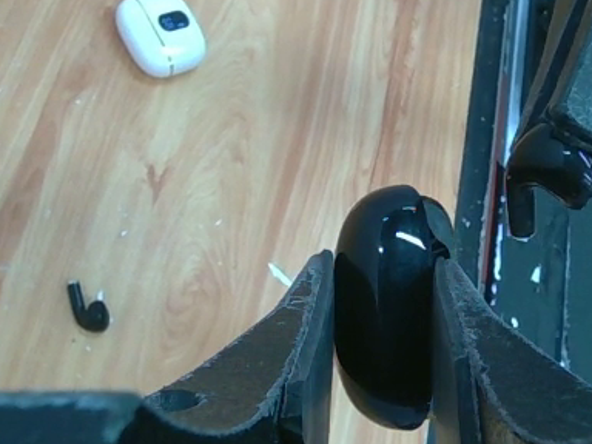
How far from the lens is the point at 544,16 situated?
537 millimetres

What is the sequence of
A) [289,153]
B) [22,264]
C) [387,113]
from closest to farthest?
[22,264]
[289,153]
[387,113]

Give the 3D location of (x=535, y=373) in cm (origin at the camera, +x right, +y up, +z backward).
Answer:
(3.2, -2.0, -8.7)

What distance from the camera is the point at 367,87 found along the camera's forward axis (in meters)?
0.477

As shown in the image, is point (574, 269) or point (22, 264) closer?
point (22, 264)

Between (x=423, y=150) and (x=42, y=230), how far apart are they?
0.833ft

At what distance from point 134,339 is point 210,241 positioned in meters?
0.070

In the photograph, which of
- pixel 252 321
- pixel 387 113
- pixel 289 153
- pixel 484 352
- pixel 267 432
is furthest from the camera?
pixel 387 113

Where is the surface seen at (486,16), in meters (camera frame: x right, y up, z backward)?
(0.160, 0.173, -0.536)

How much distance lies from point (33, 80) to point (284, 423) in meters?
0.373

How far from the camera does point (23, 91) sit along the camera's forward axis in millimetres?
399

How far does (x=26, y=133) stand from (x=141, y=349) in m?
0.136

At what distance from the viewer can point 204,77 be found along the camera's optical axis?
17.21 inches

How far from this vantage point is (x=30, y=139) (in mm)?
393

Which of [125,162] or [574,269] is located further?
[574,269]

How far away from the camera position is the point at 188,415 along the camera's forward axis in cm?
7.3

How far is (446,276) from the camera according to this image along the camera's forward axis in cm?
13.3

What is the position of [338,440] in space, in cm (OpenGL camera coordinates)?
(2.7, -13.0, -40.3)

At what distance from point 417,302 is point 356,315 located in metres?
0.012

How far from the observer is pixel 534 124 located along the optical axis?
125mm

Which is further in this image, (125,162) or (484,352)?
(125,162)

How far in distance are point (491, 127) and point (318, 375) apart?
440mm

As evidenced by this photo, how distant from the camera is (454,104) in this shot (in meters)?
0.500
